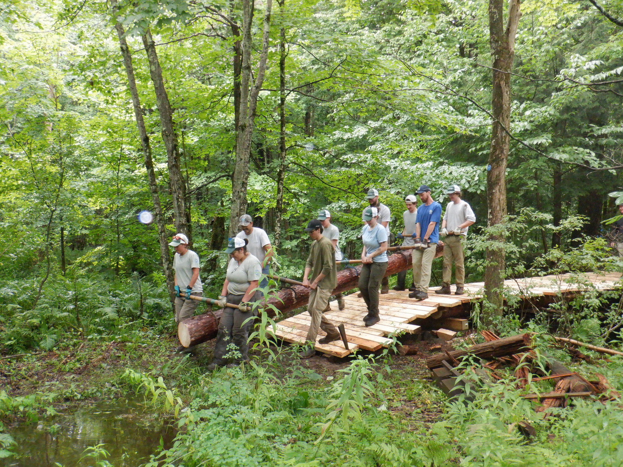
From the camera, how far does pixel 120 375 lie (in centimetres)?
625

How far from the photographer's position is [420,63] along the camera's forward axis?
45.0ft

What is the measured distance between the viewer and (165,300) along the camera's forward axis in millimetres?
9398

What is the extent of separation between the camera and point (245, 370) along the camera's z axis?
5922 millimetres

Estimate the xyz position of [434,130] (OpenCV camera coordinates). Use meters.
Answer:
(3.74, -3.15, 11.57)

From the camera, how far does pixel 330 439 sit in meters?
3.41

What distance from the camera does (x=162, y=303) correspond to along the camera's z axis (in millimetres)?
9297

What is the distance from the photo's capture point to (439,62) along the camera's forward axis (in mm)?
13180

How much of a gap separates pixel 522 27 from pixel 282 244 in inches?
428

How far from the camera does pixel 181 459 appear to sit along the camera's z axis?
3.92 meters

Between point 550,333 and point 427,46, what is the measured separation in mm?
10949

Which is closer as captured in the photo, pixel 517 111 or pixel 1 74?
pixel 1 74

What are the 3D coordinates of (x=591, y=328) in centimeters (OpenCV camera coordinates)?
(424, 143, 574)

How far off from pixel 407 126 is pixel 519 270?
8.59m

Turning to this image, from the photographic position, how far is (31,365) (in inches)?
257

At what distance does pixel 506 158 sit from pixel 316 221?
3.24 m

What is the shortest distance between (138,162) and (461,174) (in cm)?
887

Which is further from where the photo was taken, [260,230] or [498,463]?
[260,230]

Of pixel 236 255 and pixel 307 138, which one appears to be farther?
pixel 307 138

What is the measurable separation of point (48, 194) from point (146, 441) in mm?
6730

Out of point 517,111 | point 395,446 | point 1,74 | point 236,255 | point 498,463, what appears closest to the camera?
point 498,463

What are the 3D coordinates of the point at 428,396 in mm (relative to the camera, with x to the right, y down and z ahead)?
(1542, 2150, 5008)

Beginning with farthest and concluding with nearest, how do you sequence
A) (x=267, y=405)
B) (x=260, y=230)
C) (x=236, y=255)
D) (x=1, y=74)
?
(x=1, y=74)
(x=260, y=230)
(x=236, y=255)
(x=267, y=405)
